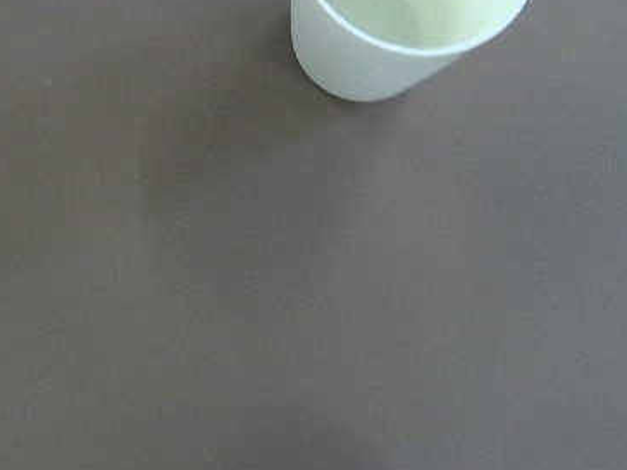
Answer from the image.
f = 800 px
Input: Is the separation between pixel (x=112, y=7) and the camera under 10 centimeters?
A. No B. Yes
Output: A
